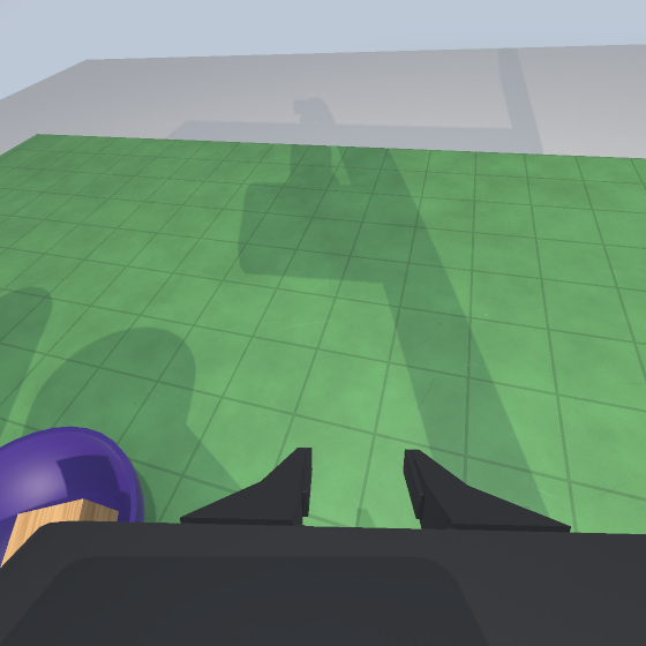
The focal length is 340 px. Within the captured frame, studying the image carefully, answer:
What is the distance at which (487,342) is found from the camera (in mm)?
276

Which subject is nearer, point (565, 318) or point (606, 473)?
point (606, 473)

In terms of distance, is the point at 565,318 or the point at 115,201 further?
the point at 115,201

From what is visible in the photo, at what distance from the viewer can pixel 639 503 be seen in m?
0.198

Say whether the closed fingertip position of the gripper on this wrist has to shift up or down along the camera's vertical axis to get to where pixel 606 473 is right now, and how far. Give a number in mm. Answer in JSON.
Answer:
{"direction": "down", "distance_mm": 40}

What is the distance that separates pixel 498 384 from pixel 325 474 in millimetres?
141

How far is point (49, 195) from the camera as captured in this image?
497 millimetres

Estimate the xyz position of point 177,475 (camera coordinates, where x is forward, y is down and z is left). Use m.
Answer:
(0.231, 0.103, 0.099)

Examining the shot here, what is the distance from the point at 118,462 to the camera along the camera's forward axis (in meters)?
0.211

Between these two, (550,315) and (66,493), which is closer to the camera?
(66,493)

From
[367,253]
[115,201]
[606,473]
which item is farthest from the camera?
[115,201]

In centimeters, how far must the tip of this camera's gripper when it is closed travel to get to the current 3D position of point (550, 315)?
24.2

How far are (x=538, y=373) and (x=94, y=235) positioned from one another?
494 mm

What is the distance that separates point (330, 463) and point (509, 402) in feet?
0.438

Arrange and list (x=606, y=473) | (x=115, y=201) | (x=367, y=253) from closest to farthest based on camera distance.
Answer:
(x=606, y=473)
(x=367, y=253)
(x=115, y=201)

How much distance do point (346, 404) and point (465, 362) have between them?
0.323ft

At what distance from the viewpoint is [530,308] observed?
29.3 cm

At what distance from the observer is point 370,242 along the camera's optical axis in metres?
0.366

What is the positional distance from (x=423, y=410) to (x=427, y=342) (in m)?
0.060

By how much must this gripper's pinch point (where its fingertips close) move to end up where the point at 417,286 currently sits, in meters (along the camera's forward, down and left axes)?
(0.189, -0.086, -0.075)

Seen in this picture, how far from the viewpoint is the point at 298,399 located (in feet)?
0.849

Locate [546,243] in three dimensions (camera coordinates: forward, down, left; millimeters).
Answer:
(341, -79, -222)

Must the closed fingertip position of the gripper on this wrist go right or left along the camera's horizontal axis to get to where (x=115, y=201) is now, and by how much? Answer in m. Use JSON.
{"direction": "left", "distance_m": 0.297}

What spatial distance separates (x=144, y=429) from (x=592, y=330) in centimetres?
35.6

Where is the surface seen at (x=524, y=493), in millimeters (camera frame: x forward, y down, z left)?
(207, 103, -122)

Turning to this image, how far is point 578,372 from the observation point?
25.3 centimetres

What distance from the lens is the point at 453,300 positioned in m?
0.306
